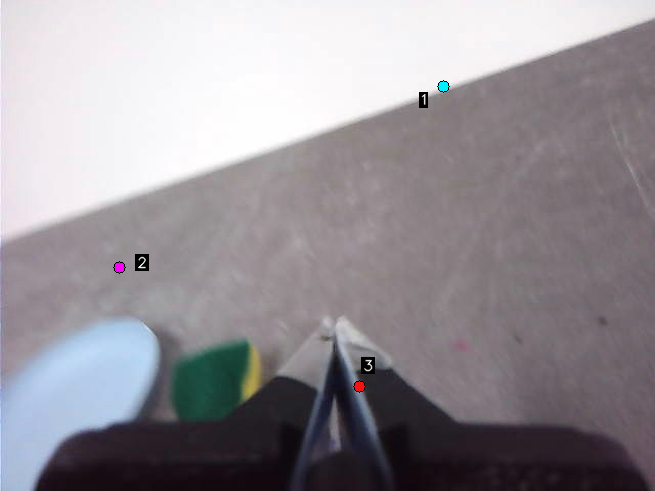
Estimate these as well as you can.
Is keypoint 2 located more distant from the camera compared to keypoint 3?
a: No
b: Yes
b: Yes
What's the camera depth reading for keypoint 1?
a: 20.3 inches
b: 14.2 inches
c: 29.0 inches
c: 29.0 inches
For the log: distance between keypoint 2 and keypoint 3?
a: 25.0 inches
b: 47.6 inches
a: 25.0 inches
